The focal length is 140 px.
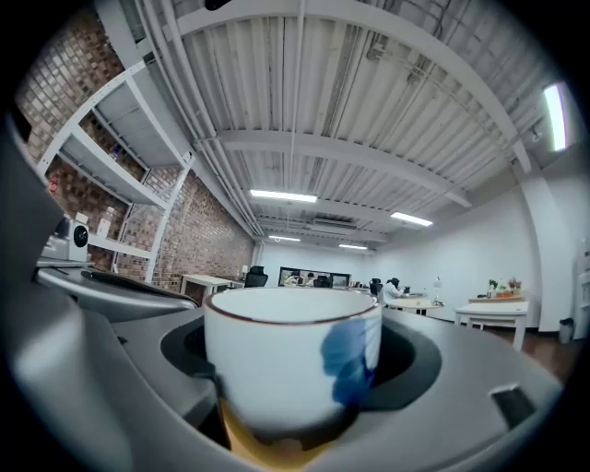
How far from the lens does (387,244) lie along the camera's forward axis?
4.06 metres

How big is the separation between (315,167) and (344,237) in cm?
277.9

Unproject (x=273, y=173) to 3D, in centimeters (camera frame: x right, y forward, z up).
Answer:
(-39.3, 247.6, 118.1)

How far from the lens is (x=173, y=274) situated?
1563mm

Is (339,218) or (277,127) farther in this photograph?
(339,218)

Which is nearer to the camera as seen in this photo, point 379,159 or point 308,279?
point 379,159

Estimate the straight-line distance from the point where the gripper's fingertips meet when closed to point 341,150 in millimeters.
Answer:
1956

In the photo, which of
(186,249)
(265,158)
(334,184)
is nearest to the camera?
(186,249)

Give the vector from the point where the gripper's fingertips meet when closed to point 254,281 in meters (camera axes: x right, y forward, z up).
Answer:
(-0.691, 2.254, -0.751)

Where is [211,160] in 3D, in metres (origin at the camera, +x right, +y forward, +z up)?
(-1.223, 1.740, 1.121)

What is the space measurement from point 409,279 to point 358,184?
9.647ft

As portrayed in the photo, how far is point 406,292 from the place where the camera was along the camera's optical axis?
2.39 m

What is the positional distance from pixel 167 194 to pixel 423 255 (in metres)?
5.20

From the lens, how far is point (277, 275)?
14.633ft

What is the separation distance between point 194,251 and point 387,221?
417.2 centimetres

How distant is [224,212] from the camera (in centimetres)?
288.8

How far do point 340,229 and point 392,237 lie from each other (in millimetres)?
1856

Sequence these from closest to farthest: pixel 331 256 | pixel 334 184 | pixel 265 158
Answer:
pixel 265 158, pixel 334 184, pixel 331 256

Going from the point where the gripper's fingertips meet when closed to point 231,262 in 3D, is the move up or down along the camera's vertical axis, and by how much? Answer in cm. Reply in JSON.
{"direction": "down", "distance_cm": 65.6}

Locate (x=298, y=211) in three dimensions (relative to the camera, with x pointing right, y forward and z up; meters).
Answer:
(0.111, 3.820, 0.691)

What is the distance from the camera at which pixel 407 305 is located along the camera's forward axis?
140.3 centimetres

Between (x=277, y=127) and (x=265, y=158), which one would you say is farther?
(x=265, y=158)

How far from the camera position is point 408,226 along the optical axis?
9.986 ft

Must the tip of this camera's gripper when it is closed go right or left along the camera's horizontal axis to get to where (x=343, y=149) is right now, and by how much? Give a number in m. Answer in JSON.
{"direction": "right", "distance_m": 0.640}

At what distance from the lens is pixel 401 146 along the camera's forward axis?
57.60 inches

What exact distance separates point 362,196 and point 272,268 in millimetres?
3389

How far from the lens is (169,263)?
1.48 m
